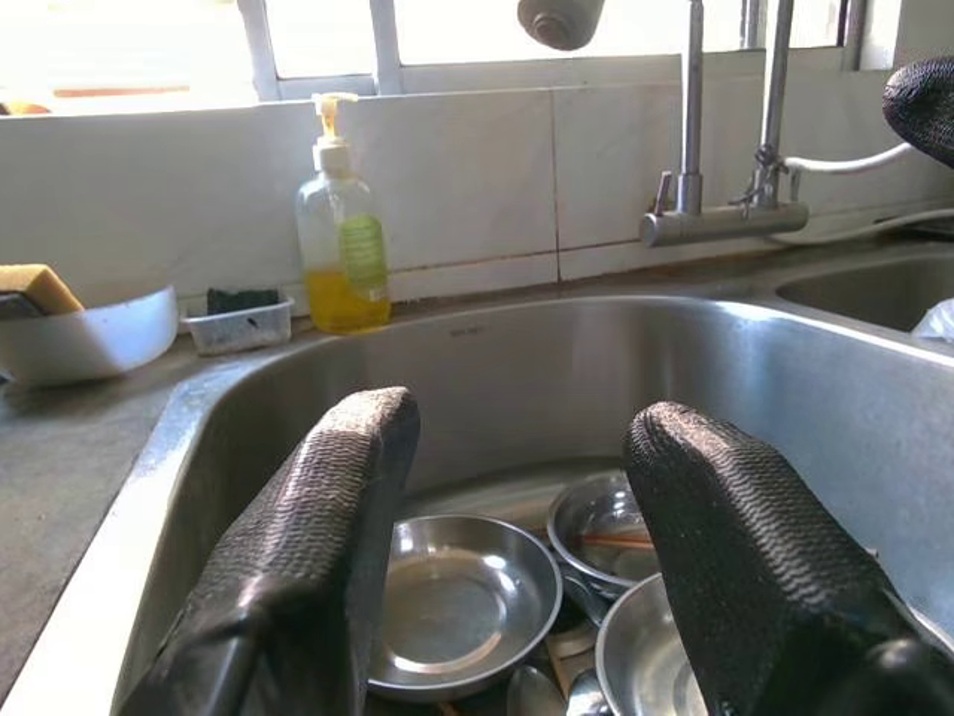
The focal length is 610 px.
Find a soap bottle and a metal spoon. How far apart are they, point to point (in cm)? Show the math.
Soap bottle: pixel (339, 227), depth ≈ 48.7 cm
Metal spoon: pixel (531, 692), depth ≈ 37.6 cm
Offset in the image plane ≈ 34.6 cm
Depth offset = 48.7 - 37.6 = 11.1 cm
Distance = sqrt(offset in the image plane^2 + depth offset^2) = sqrt(34.6^2 + 11.1^2) = 36.3 cm
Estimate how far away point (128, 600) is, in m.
0.201
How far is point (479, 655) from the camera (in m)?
0.416
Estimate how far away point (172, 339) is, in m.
0.472
